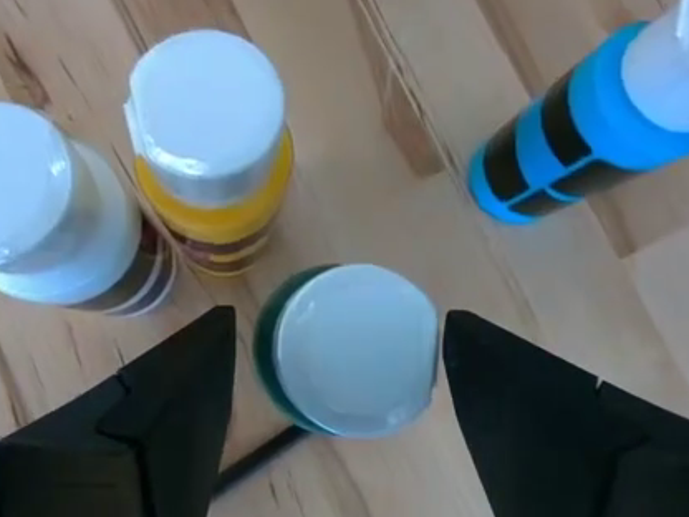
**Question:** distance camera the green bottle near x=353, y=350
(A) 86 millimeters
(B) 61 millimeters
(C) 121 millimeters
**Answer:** (A)

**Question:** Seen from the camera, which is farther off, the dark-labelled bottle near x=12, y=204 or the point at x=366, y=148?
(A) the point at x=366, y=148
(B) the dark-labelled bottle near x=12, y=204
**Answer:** (A)

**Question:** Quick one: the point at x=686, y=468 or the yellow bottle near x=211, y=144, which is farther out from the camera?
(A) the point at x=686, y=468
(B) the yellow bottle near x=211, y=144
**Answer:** (B)

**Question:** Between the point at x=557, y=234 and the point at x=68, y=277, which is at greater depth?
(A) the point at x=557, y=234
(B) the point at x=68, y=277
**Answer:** (A)

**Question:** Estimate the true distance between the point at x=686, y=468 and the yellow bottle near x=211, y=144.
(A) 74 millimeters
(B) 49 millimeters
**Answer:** (A)

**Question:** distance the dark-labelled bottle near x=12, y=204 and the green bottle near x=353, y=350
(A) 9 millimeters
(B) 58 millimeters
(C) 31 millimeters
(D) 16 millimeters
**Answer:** (B)

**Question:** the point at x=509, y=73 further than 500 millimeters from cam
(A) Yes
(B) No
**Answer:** (B)

